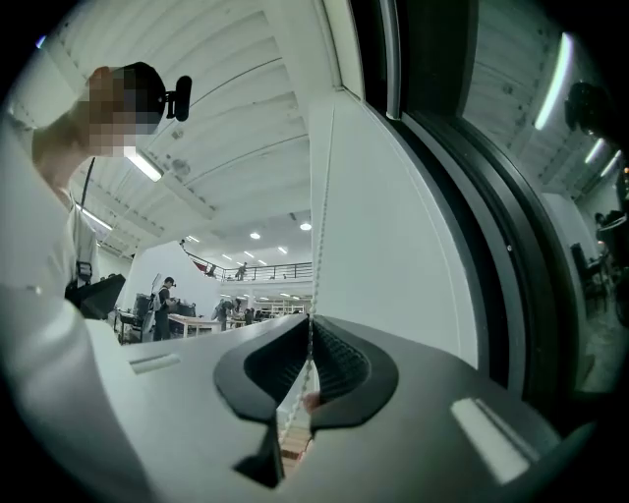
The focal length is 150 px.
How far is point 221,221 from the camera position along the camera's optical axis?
6.609 ft

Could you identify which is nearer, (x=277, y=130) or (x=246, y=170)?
(x=277, y=130)

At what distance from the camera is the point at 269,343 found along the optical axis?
0.068 meters

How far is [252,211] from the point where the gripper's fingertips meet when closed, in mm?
2076

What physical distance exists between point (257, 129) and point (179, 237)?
2580 mm

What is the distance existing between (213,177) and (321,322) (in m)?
2.106

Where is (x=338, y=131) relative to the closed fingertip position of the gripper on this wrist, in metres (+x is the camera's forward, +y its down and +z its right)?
(0.251, -0.389, 0.081)

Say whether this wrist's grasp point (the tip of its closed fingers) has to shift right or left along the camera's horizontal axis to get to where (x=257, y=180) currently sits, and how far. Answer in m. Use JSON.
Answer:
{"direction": "left", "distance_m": 0.660}

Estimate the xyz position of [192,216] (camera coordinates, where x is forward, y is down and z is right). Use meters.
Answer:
(2.112, -0.544, -2.077)

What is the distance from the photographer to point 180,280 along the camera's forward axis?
139.31 inches

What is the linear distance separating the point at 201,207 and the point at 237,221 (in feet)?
2.090

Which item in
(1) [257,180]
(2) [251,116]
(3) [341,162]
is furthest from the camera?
(1) [257,180]

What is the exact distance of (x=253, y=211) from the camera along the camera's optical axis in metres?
1.925

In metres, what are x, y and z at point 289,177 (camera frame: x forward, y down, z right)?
(1.642, -0.837, -0.277)

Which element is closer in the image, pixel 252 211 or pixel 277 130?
pixel 277 130

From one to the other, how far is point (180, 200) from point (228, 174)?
860 mm

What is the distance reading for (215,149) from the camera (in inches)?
47.67

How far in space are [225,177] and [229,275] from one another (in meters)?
4.353

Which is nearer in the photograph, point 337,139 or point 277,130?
point 337,139

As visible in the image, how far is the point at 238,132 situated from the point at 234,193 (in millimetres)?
878

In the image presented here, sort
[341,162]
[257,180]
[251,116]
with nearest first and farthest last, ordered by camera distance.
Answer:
[341,162] → [251,116] → [257,180]

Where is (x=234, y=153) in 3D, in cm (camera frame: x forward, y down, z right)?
(129.3, -99.1, -82.1)

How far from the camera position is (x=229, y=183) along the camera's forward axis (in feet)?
5.408

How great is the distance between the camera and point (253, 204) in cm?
193.9

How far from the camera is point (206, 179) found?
5.057ft

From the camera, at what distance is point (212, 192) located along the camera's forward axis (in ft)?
5.732
